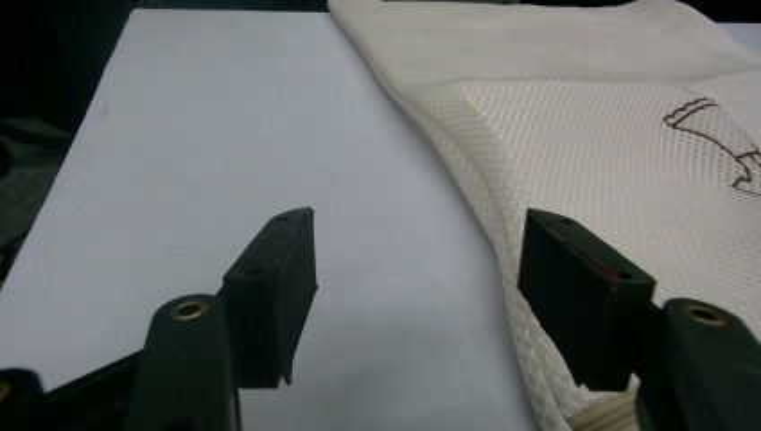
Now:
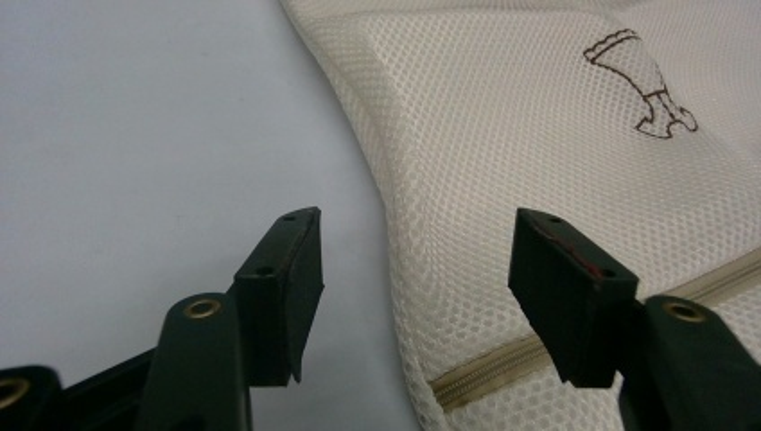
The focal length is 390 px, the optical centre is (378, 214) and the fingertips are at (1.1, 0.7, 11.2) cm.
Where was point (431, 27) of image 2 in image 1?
[521, 92]
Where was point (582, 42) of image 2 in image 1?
[661, 109]
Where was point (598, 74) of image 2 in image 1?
[682, 137]
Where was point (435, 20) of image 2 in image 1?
[523, 86]
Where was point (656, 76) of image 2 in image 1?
[744, 139]
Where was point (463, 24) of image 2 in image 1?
[550, 90]
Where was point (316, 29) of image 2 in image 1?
[417, 93]
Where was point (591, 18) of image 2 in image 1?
[667, 89]
